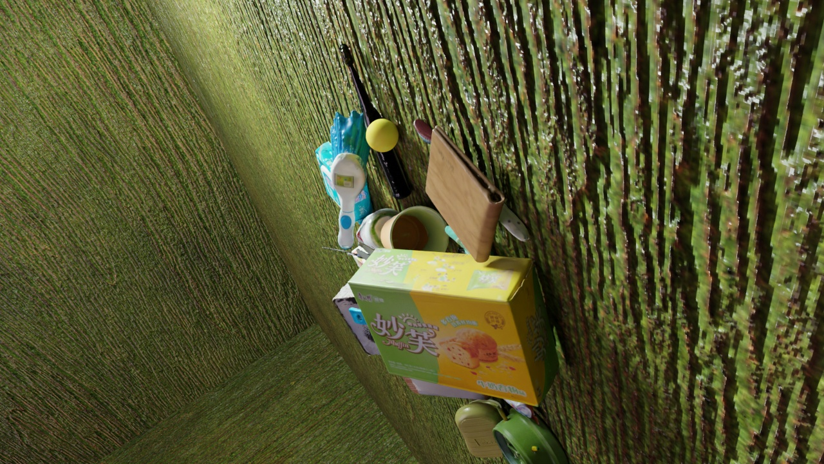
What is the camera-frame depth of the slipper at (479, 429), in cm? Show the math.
Edges: (480, 399), (480, 458)
Actual size parallel to the image plane ~ 9.8 cm
Apparent size = 458 - 399 = 59 px
Focal length ~ 590 px
Depth = focal length * actual size / apparent size = 590 * 9.8 / 59 = 98.0 cm
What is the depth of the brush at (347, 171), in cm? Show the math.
Edges: (352, 110), (346, 249)
Actual size parallel to the image plane ~ 21.0 cm
Apparent size = sqrt((352 - 346)**2 + (249 - 110)**2) = 139 px
Depth = focal length * actual size / apparent size = 590 * 21.0 / 139 = 89.1 cm
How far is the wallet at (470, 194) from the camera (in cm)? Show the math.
Edges: (436, 127), (484, 261)
Actual size parallel to the image plane ~ 14.6 cm
Apparent size = sqrt((484 - 436)**2 + (261 - 127)**2) = 142 px
Depth = focal length * actual size / apparent size = 590 * 14.6 / 142 = 60.7 cm
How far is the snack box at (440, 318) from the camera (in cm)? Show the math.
Edges: (367, 326), (551, 326)
Actual size parallel to the image plane ~ 21.2 cm
Apparent size = 551 - 367 = 184 px
Depth = focal length * actual size / apparent size = 590 * 21.2 / 184 = 68.0 cm
